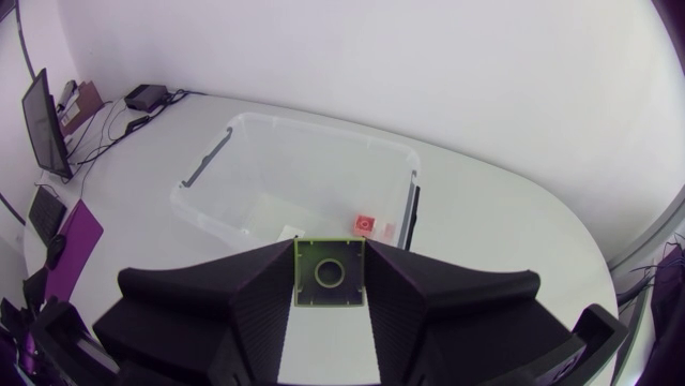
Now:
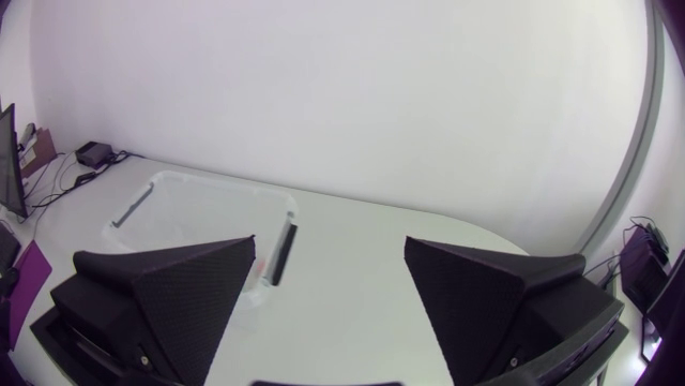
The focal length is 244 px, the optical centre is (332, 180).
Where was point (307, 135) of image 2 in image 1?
[406, 76]
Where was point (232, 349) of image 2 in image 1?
[322, 316]
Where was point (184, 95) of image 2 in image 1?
[256, 26]
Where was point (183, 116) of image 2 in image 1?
[254, 48]
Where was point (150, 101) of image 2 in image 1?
[211, 35]
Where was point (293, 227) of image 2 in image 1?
[417, 189]
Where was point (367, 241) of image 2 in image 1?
[461, 199]
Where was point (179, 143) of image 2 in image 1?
[248, 77]
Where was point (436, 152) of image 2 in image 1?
[535, 115]
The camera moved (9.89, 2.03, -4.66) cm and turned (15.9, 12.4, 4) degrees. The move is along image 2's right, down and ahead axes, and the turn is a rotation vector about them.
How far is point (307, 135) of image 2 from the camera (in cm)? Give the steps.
In image 1: (406, 76)
Lens distortion: too large to triangulate
Estimated depth ≈ 59.1 cm
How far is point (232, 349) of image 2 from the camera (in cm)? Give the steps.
In image 1: (322, 316)
Lens distortion: too large to triangulate
Estimated depth ≈ 30.0 cm
